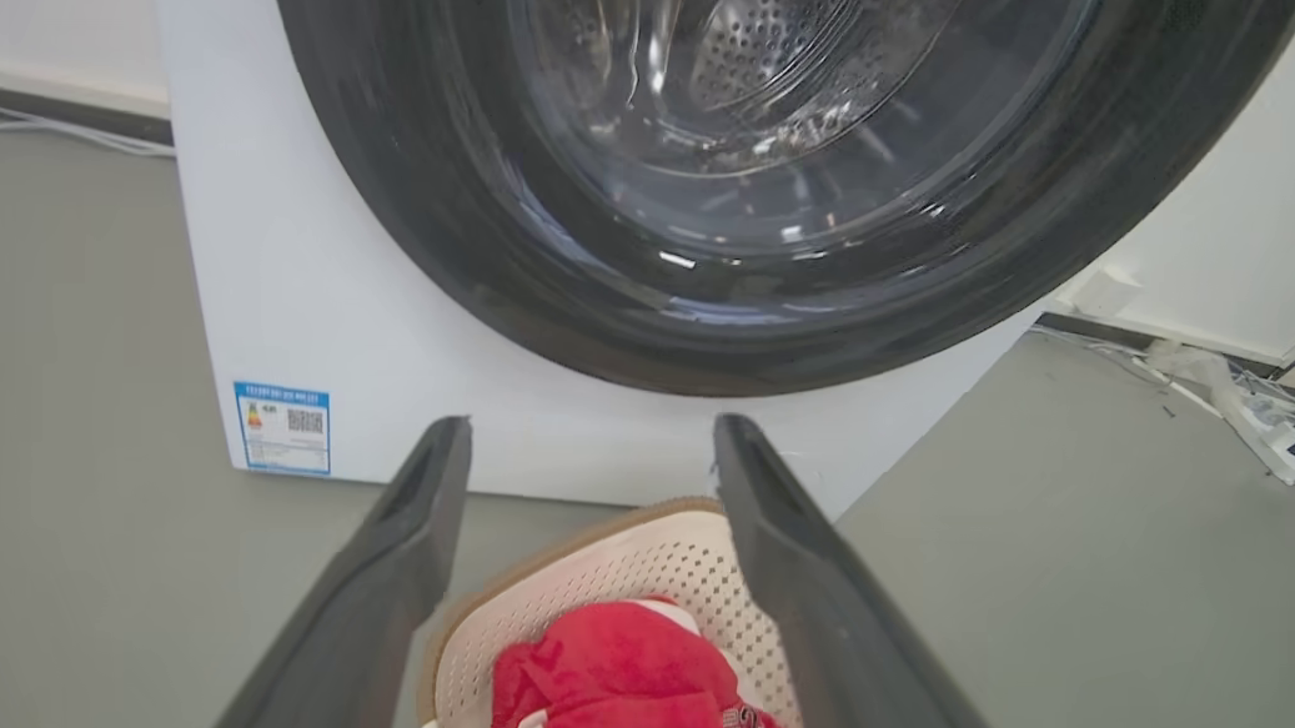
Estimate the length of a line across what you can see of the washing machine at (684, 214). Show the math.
Physical size ~ 57.0 cm
Edges: (186, 214), (1144, 214)
Apparent size = 1144 - 186 = 958 px
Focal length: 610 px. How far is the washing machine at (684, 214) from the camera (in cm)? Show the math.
Distance = focal length * physical size / apparent size = 610 * 57.0 / 958 = 36.3 cm
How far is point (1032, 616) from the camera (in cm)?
65.0
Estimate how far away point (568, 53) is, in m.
0.33
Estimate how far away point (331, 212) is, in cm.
35.7
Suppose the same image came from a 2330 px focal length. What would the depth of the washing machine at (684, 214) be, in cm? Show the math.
Distance = focal length * physical size / apparent size = 2330 * 57.0 / 958 = 138.6 cm
